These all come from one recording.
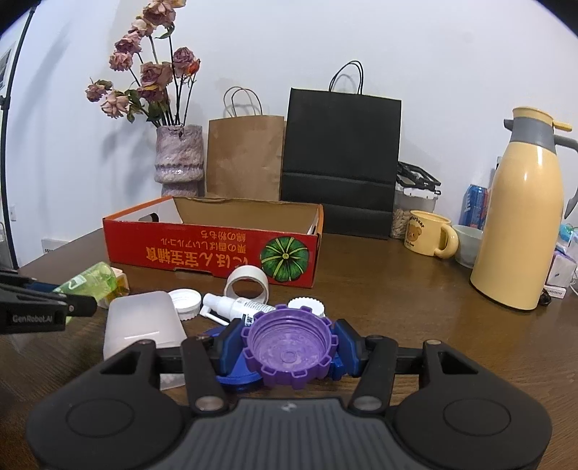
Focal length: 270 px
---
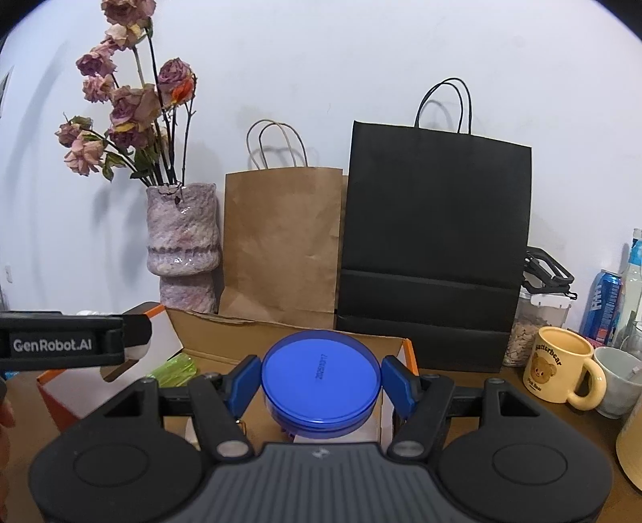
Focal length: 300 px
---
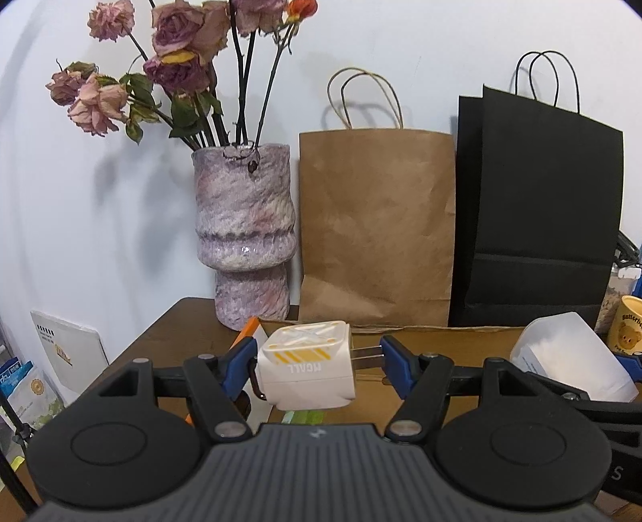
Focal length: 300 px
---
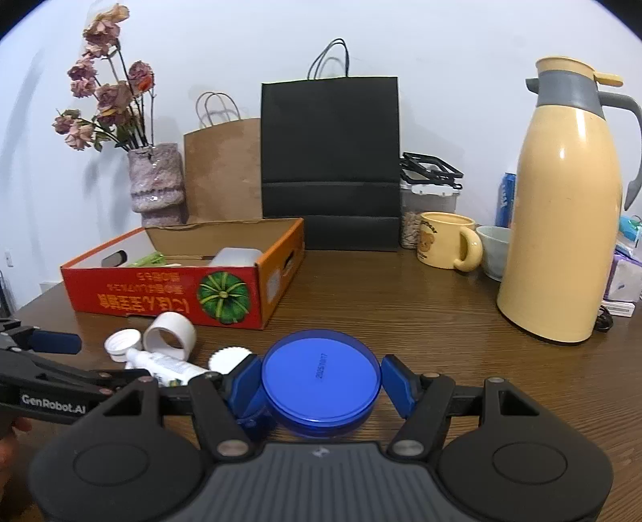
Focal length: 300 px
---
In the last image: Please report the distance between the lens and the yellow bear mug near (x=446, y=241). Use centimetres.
approx. 43.3 cm
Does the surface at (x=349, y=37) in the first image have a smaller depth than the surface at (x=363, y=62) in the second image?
no
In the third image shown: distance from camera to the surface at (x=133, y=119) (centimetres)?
approx. 26.2 cm
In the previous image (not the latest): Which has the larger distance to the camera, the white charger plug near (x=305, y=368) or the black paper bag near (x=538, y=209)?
the black paper bag
